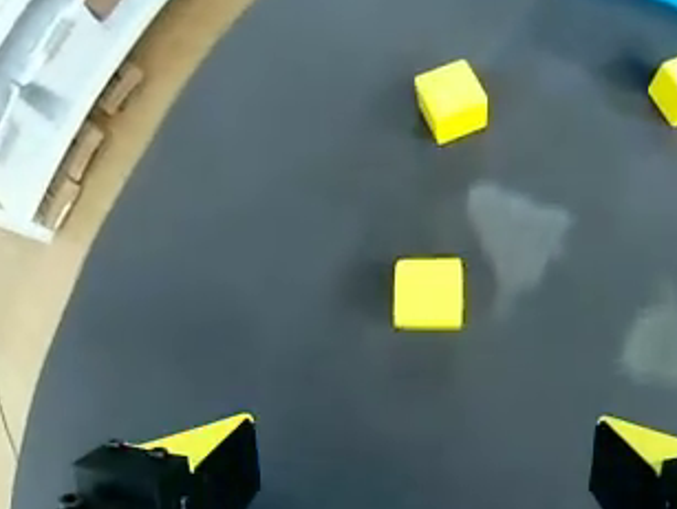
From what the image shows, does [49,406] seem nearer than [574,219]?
No

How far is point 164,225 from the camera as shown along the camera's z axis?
29.5 centimetres

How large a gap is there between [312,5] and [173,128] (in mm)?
134

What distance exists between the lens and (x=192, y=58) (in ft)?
4.323

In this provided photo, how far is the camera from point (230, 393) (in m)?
0.257

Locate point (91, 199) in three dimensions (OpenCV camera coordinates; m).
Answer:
(-0.777, -0.166, 1.296)

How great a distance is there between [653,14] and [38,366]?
5.365 ft

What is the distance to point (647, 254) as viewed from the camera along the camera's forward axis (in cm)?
20.8

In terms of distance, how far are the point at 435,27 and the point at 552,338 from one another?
0.682 ft

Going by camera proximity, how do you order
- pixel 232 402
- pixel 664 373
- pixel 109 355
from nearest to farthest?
pixel 664 373
pixel 232 402
pixel 109 355

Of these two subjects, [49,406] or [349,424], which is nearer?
[349,424]

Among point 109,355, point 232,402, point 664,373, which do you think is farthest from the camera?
point 109,355

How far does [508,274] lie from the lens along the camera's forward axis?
0.749 ft

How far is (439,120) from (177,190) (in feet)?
0.581

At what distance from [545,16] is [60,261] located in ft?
4.777

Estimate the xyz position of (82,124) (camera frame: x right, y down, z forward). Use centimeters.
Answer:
(-84.2, -40.7, 129.8)

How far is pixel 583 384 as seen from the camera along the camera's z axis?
0.671 feet

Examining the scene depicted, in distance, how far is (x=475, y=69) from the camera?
0.852ft

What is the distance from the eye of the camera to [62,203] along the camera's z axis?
50.40 inches

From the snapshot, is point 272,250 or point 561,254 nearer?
point 561,254

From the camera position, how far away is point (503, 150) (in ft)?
0.799

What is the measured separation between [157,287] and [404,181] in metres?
0.169

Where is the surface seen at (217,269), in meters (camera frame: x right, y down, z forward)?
(-0.074, 0.009, 0.276)
